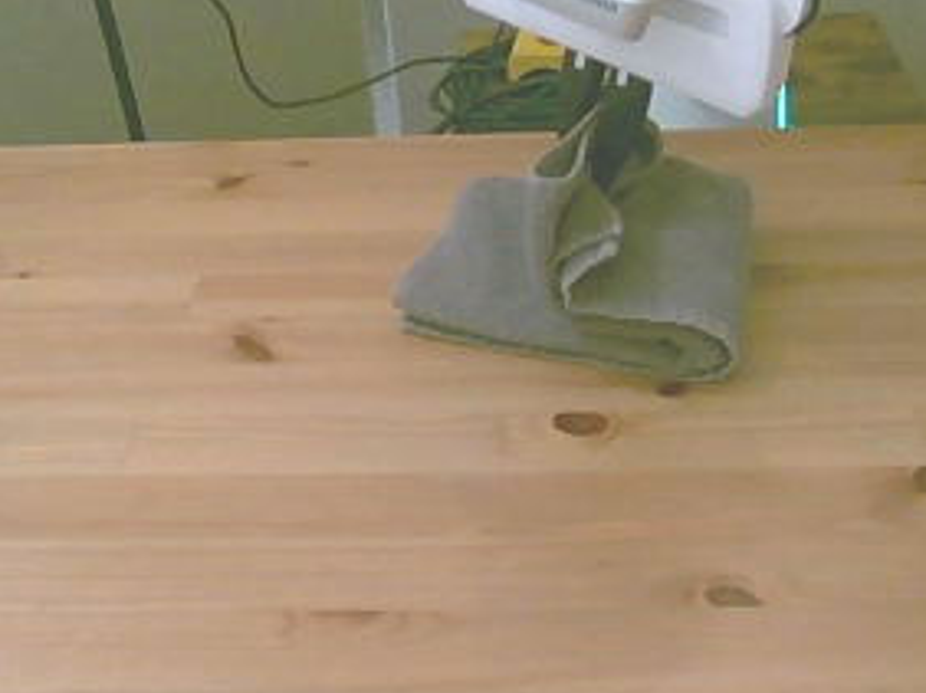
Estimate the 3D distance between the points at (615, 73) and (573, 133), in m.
0.050
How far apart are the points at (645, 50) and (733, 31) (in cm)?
5.5
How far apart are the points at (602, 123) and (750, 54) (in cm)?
10.9
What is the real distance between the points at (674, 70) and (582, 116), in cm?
7.4
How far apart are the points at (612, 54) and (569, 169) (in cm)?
8.5
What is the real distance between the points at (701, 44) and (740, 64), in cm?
2.4
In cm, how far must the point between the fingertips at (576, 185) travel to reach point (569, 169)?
1.9
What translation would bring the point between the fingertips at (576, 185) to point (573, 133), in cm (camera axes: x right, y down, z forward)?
-0.3, -3.0, -2.7
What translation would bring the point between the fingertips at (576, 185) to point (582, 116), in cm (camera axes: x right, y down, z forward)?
0.2, -3.9, -3.5
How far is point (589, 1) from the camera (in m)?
0.717
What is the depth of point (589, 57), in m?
0.739
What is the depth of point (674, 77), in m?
0.705
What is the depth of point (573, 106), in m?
0.758
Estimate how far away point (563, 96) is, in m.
0.759
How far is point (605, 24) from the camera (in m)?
0.716
